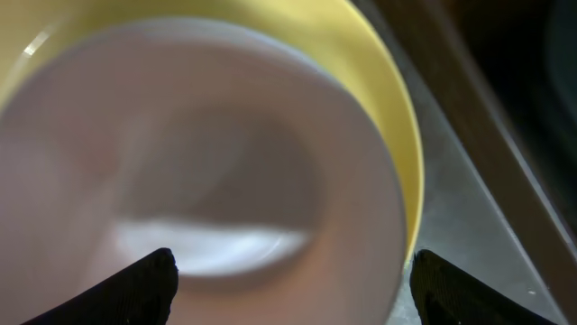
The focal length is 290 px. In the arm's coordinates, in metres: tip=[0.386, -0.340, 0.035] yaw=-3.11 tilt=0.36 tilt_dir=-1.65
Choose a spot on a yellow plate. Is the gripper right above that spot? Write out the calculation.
Yellow plate: at (321, 26)
Where the gripper would land: (284, 228)
Error right in the image: about 0.014 m
Error up in the image: about 0.087 m
Image right, in the arm's axes = (cos(yaw), sin(yaw)) = (cos(-3.11), sin(-3.11)) = (-1.000, -0.032)
Image up, in the arm's axes = (-sin(yaw), cos(yaw)) = (0.032, -1.000)
Move = error right * image right + error up * image up = 0.014 * (-1.000, -0.032) + 0.087 * (0.032, -1.000) = (-0.011, -0.087) m
New position = tip + move = (0.386, -0.340) + (-0.011, -0.087) = (0.375, -0.427) m
Distance to move = sqrt((-0.011)^2 + (-0.087)^2) = 0.088 m
Lined up (within 0.02 m)? 0.088 >= 0.02, so no
